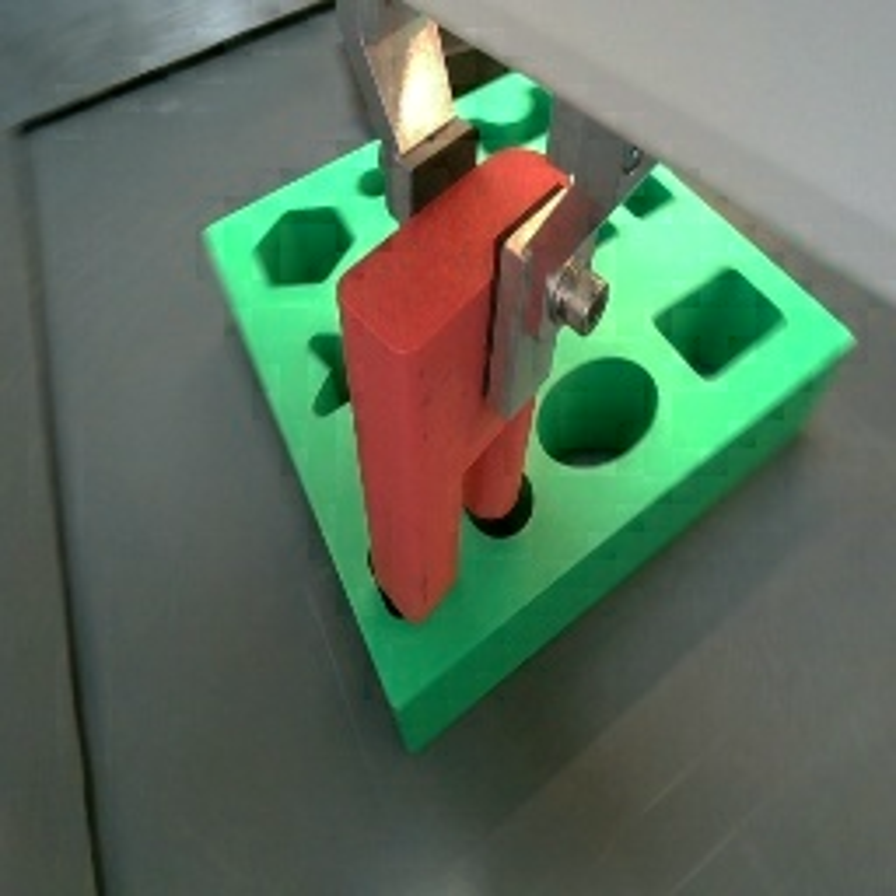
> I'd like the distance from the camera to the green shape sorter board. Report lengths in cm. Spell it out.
Twenty-nine centimetres
